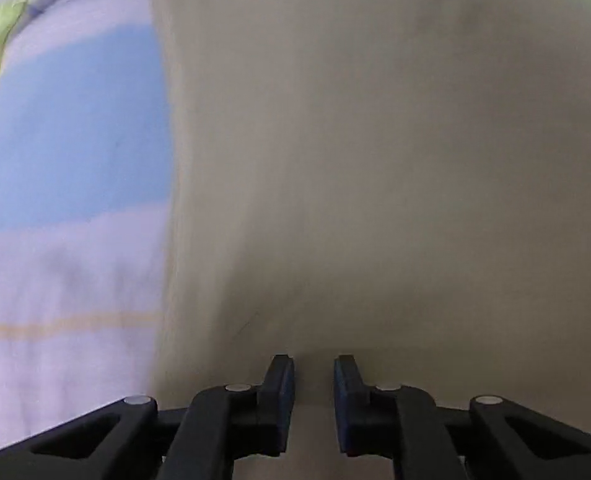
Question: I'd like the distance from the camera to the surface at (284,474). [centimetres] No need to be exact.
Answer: 14 centimetres.

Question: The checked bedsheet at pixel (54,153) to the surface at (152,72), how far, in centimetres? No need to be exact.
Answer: 6 centimetres.

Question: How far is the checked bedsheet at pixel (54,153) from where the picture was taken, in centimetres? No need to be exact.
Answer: 19 centimetres.

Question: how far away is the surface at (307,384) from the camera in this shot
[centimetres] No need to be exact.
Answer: 15 centimetres.

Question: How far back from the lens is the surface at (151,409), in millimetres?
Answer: 91 millimetres.

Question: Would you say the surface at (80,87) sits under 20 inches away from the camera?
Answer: Yes.

